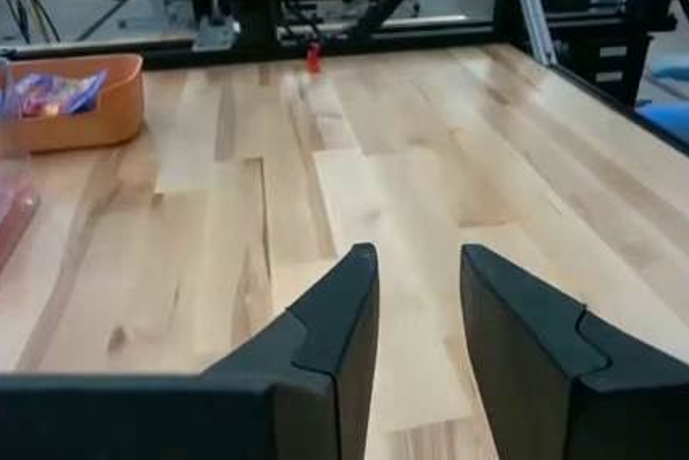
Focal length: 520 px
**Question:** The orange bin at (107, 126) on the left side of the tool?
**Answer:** Yes

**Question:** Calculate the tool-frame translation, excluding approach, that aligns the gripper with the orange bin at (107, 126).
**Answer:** Left by 9.9 in / down by 2.6 in

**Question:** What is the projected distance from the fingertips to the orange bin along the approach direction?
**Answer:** 14.2 in

